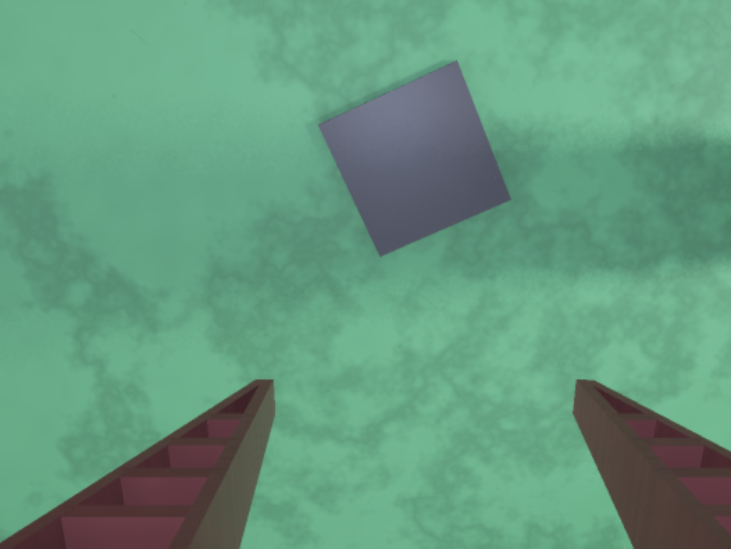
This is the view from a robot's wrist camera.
[request] From where this photo was taken, how far away is the tile seen at (416, 159)?
A) 85.6 centimetres B) 40.2 centimetres
[reply] B) 40.2 centimetres
[request] The point at (314, 398) — depth?
A) 46.4 centimetres B) 84.5 centimetres
[reply] A) 46.4 centimetres
[request] If you stretched a string from the tile seen at (416, 159) straight to the point at (203, 39), how long would it be?
A) 15.1 centimetres B) 7.8 centimetres
[reply] A) 15.1 centimetres
[request] Work out how far the point at (275, 210) is from the camera's viewpoint.
A) 42.0 centimetres B) 77.7 centimetres
[reply] A) 42.0 centimetres
[request] Can you tell how far the point at (342, 321) is from the camera?
A) 88.3 centimetres B) 44.4 centimetres
[reply] B) 44.4 centimetres
[request] Compared with the point at (475, 367), is the point at (203, 39) closer to the camera?
A) Yes B) No
[reply] A) Yes
